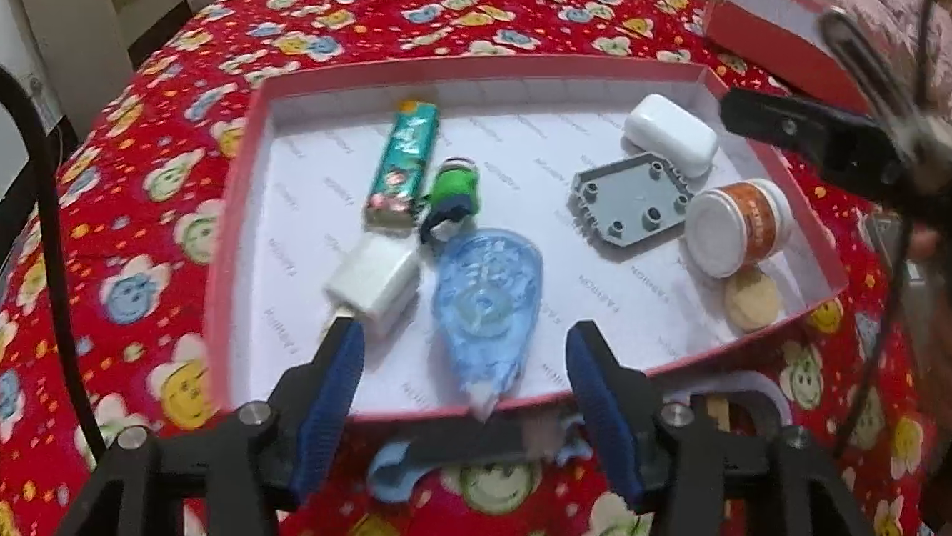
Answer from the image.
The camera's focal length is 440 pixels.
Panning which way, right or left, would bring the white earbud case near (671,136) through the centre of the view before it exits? right
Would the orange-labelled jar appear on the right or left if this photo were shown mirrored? left
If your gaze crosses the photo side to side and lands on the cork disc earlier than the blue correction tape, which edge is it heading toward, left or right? left
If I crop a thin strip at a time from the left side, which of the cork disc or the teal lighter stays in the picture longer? the cork disc
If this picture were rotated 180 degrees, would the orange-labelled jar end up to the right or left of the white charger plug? left
